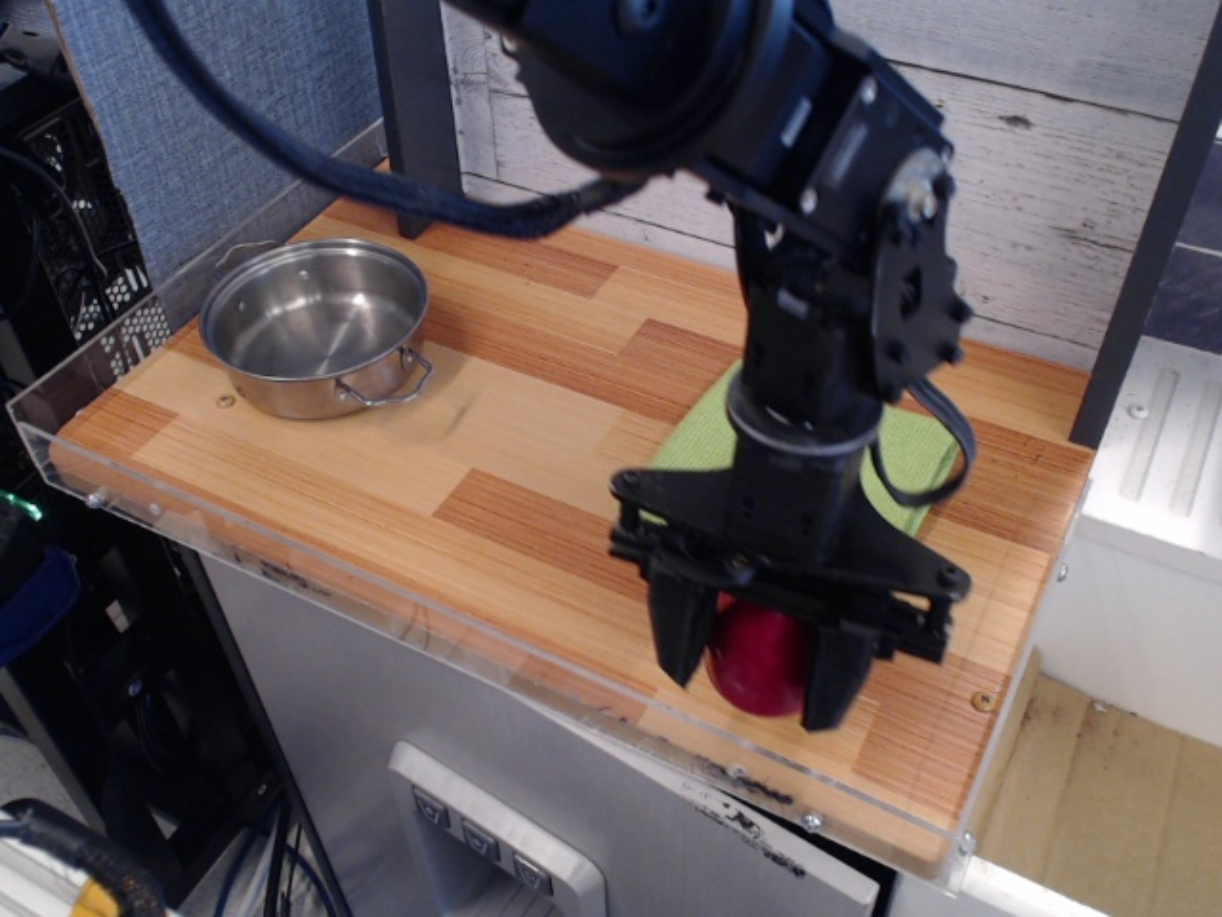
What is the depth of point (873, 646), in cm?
31.9
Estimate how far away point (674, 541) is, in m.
0.34
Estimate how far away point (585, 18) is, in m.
0.16
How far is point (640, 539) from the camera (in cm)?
34.6
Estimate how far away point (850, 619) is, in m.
0.32
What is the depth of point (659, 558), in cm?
33.6
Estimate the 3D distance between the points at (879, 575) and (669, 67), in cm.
17.6
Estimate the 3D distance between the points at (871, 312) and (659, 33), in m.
0.10
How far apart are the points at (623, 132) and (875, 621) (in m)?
0.18
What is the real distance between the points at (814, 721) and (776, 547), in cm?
6.6
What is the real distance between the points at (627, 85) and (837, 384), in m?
0.12
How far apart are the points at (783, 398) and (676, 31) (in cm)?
12.8
